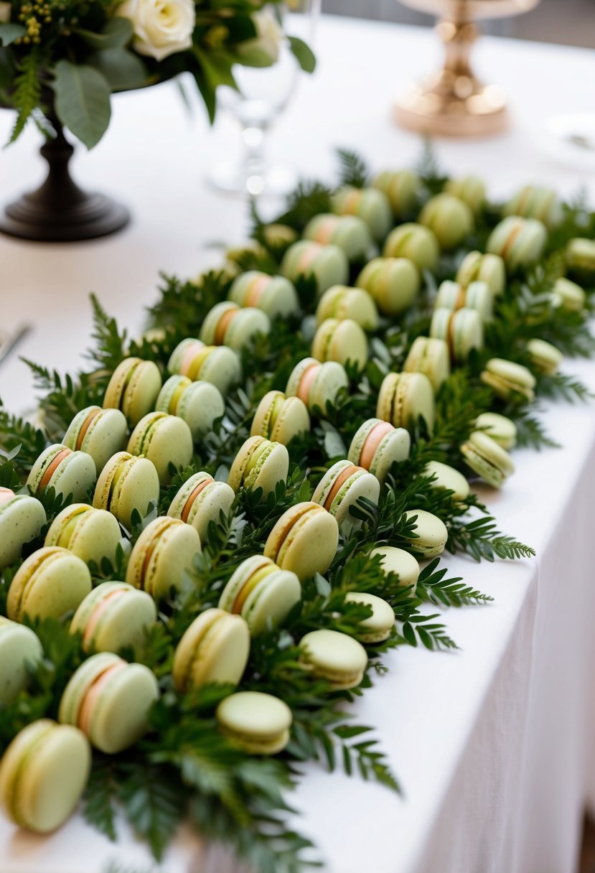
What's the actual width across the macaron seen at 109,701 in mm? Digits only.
40
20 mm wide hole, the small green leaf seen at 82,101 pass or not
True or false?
False
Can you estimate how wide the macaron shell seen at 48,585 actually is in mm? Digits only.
44
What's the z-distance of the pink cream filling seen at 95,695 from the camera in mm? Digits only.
686
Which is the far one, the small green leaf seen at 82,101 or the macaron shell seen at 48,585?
small green leaf
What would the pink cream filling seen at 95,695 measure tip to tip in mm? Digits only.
35
